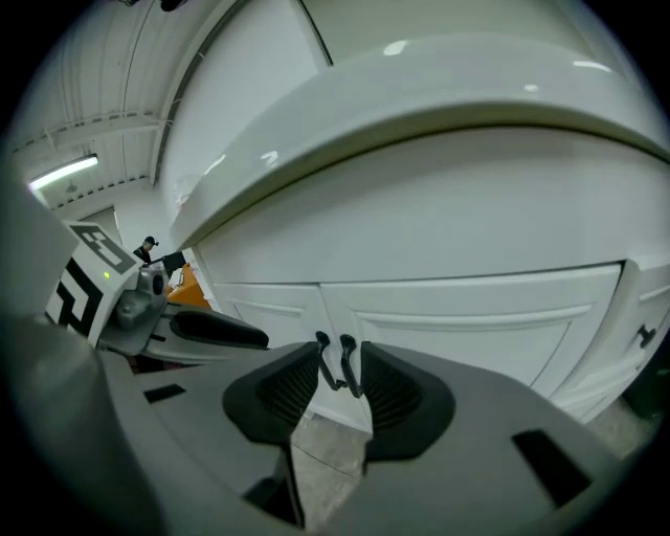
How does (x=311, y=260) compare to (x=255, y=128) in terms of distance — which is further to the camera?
(x=311, y=260)

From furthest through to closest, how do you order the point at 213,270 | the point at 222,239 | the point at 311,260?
the point at 213,270 > the point at 222,239 > the point at 311,260

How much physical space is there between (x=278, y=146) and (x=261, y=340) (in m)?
0.164

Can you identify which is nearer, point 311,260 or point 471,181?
point 471,181

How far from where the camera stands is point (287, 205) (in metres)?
0.124

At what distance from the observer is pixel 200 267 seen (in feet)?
0.952

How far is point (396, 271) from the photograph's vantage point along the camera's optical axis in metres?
0.105

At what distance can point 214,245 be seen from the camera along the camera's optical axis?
8.61 inches

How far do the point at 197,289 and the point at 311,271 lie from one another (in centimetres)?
160.3

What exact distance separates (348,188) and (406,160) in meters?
0.039

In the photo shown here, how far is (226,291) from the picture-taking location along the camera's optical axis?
0.849ft

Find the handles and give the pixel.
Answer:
(345, 364)

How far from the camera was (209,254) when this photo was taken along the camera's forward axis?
24.3 centimetres

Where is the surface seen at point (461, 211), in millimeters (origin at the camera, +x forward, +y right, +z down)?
(70, 66, -29)

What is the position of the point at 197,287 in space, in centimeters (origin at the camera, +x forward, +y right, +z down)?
(114.3, -125.1, 19.3)

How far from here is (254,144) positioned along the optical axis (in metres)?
0.085

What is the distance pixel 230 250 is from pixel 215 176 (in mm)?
110

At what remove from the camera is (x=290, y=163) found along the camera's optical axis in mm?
84
